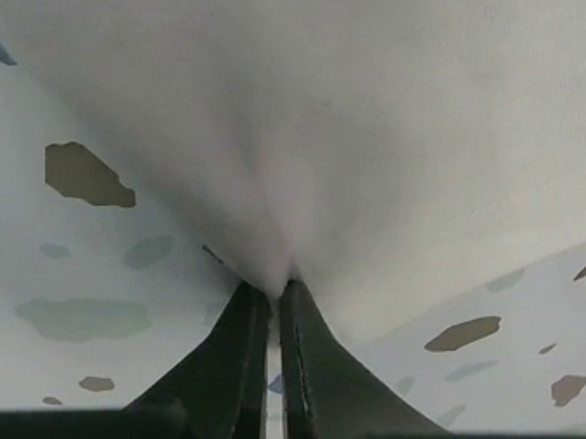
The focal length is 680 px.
Prompt: How far away from the viewer does the surface at <121, 11> sit? Use millimetres.
Response: ~97 millimetres.

Prompt: Camera distance of the surface at <488, 125>? Use millimetres.
Response: ~127 millimetres.

Prompt: What depth does the camera see the surface at <324, 253> at? Use millimetres.
Response: ~143 millimetres.

Prompt: Find the depth of the surface at <434, 201>. Use millimetres.
Response: ~139 millimetres.

